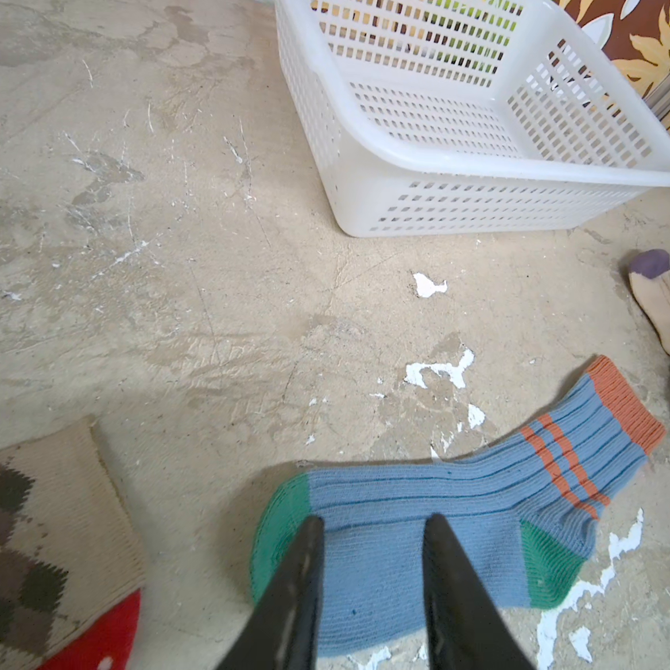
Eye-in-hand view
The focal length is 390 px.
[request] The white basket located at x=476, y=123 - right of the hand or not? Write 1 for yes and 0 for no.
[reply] 1
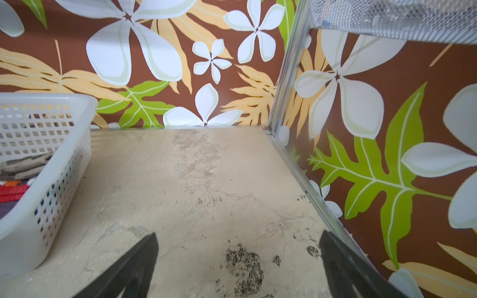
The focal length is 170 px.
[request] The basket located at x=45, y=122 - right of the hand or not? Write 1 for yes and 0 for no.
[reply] 0
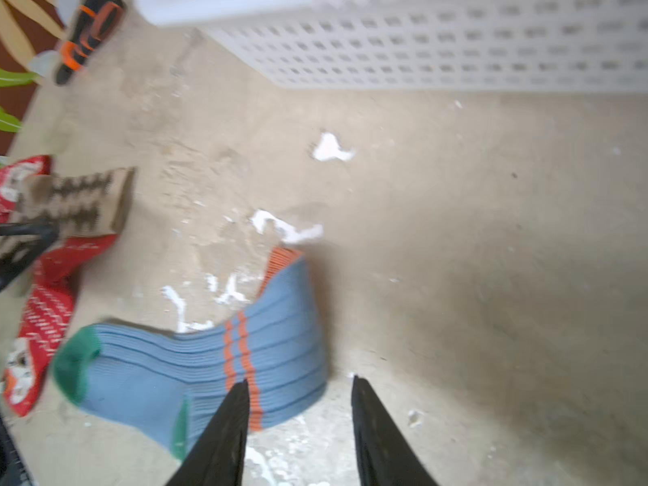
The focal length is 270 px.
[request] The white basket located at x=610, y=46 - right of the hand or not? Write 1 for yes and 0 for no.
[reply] 1
